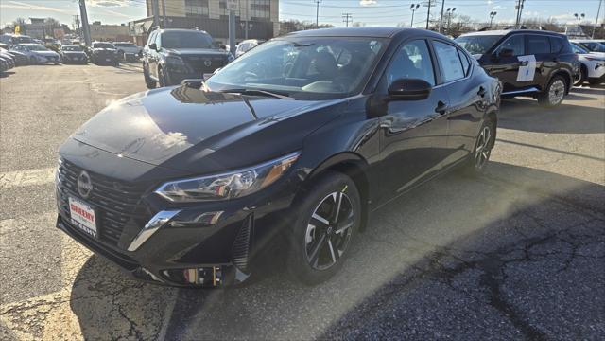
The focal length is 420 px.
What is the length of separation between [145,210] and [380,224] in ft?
7.31

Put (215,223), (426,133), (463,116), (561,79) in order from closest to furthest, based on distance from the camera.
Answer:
(215,223)
(426,133)
(463,116)
(561,79)

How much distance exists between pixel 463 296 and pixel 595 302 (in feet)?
2.74

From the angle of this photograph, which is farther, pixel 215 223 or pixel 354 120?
pixel 354 120

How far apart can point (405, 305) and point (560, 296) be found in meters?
1.06

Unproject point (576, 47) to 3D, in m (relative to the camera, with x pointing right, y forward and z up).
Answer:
(10.57, 16.11, 4.73)

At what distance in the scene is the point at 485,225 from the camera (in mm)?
3799

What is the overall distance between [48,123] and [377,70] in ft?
22.4

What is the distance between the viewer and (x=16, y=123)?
7.59 meters

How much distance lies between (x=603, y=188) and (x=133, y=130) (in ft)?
17.0

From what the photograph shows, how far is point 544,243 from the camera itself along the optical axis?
11.4ft

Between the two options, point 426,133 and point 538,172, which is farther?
point 538,172

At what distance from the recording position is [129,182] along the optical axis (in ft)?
7.01

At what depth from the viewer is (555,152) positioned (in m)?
6.46

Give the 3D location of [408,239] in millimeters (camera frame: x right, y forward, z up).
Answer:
(887, 3479, -571)

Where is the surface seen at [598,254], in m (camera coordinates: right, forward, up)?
(2.36, 3.32, -0.67)

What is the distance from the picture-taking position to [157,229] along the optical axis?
6.83 feet

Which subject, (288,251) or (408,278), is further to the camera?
(408,278)

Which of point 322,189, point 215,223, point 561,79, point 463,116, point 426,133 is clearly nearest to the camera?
point 215,223

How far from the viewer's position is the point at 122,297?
2.61 meters

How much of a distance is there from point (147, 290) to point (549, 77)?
10780 mm

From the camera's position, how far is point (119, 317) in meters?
2.43

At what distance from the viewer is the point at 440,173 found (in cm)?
406
